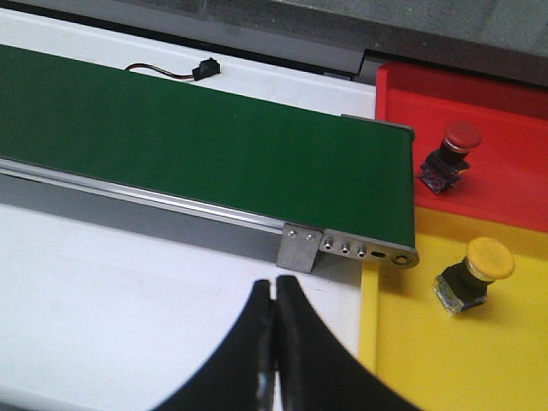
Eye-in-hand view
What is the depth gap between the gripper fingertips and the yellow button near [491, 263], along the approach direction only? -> Around 7.6 inches to go.
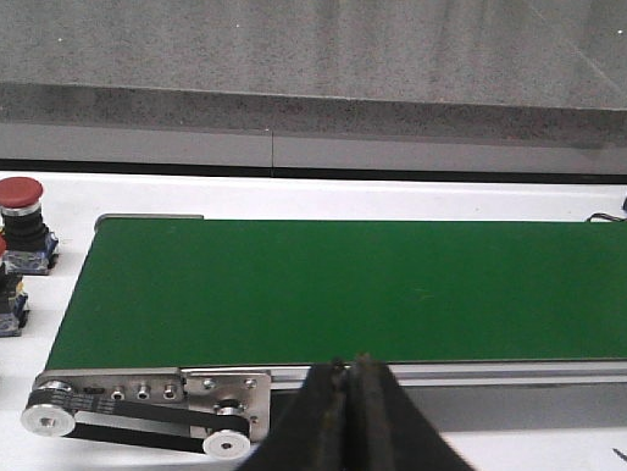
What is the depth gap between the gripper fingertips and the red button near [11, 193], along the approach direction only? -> Around 14.1 inches to go.
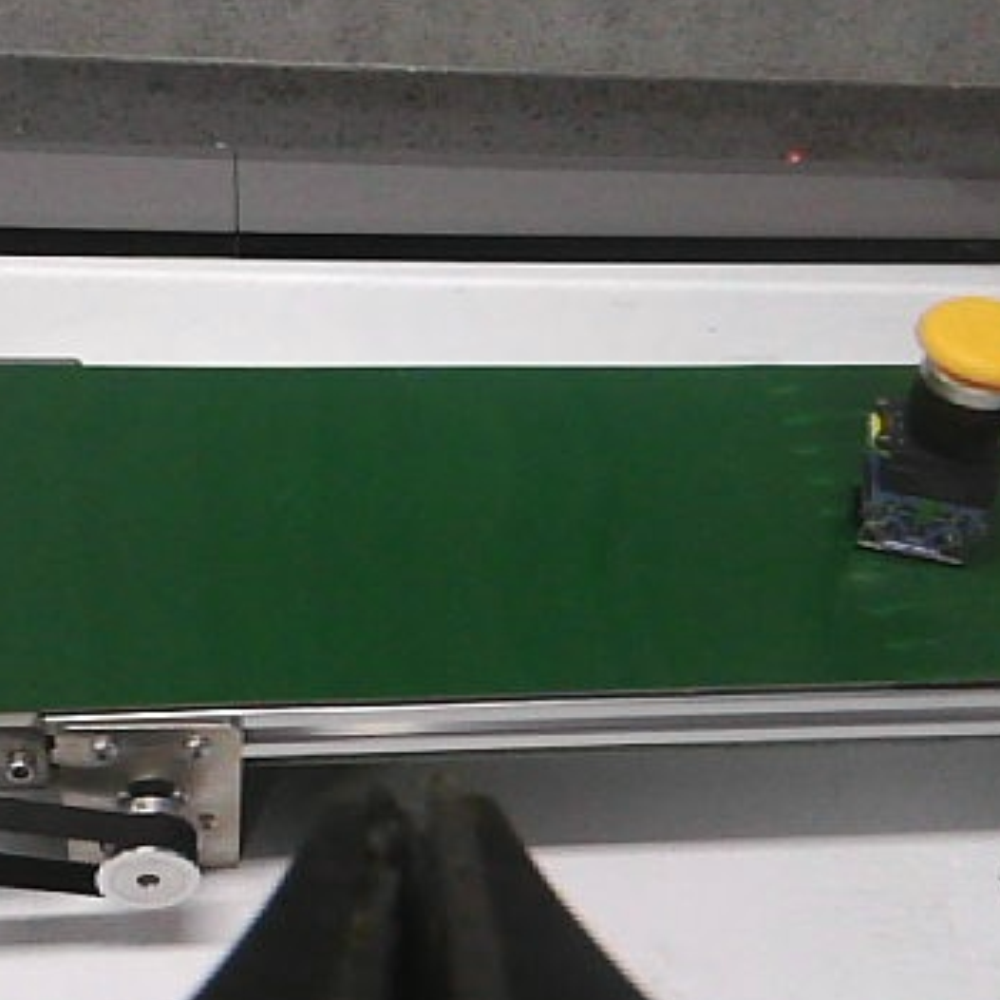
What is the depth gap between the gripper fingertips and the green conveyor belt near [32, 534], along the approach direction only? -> Around 11.8 inches to go.
